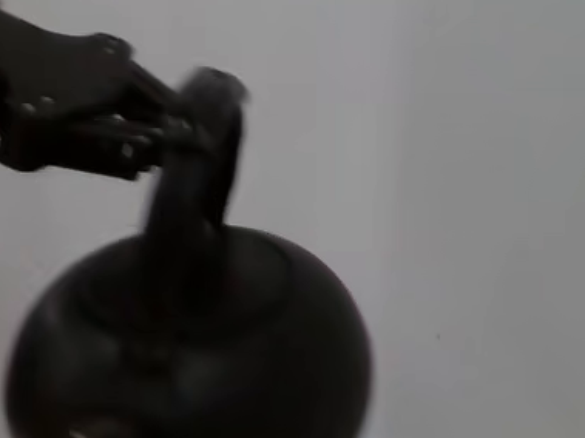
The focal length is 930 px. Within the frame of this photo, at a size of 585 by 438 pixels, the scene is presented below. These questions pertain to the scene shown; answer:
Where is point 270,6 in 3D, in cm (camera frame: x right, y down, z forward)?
(-1.5, -14.9, 65.1)

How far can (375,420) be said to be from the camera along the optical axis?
0.62 metres

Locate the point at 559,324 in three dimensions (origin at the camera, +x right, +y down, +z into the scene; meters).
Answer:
(0.144, 0.057, 0.503)

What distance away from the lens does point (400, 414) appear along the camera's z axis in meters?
0.60

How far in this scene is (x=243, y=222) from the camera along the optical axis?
698 mm

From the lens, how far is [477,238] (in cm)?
53.9

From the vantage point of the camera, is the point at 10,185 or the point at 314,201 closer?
the point at 314,201

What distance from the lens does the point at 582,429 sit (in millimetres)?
500

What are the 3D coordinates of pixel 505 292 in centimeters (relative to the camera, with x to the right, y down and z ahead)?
(12.1, 4.2, 52.8)

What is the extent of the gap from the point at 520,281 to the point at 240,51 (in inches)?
10.97

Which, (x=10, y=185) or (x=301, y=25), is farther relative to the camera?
(x=10, y=185)

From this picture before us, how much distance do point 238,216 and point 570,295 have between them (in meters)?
0.28

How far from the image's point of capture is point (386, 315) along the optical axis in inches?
23.57

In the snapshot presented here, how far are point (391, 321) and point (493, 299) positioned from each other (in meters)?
0.08

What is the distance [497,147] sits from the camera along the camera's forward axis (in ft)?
1.71

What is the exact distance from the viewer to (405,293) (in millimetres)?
584

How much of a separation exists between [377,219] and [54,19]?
42.7 cm

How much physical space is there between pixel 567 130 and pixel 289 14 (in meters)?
0.23

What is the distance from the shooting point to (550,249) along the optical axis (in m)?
0.50

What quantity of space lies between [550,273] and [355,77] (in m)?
0.18

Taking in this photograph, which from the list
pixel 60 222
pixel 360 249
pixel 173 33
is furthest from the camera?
pixel 60 222

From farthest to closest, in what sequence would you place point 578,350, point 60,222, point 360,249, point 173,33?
point 60,222 > point 173,33 > point 360,249 > point 578,350

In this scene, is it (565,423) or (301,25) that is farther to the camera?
(301,25)
